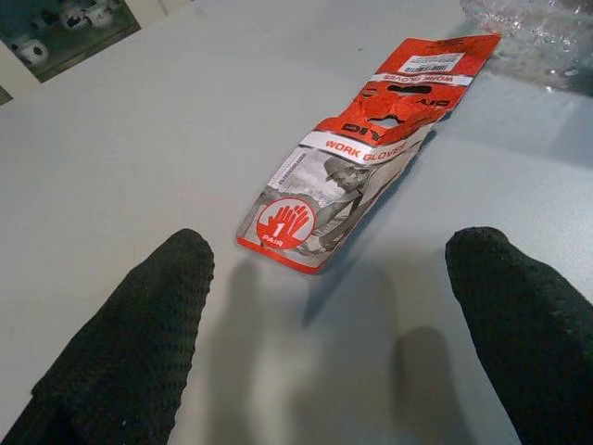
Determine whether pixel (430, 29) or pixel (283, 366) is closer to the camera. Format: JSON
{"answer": "pixel (283, 366)"}

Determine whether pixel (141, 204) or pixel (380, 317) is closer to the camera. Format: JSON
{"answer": "pixel (380, 317)"}

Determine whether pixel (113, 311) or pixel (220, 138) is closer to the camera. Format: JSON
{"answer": "pixel (113, 311)"}

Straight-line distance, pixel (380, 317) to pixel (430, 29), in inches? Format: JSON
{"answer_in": 7.1}

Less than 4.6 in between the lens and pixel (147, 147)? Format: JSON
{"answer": false}

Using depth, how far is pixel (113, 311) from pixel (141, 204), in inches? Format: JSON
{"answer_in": 5.8}

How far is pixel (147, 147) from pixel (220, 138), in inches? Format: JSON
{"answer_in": 2.1}

